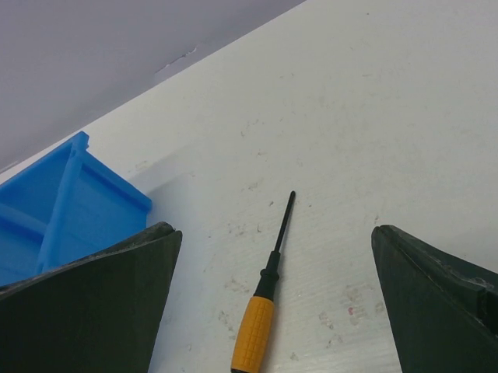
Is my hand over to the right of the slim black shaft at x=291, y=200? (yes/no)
no
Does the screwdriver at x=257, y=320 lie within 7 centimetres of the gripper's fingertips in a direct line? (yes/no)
no
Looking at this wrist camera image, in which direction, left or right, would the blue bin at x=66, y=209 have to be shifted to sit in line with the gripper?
right
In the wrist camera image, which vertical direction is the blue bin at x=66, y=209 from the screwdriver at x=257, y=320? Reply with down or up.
up
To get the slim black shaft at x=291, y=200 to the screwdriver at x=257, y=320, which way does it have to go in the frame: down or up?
down
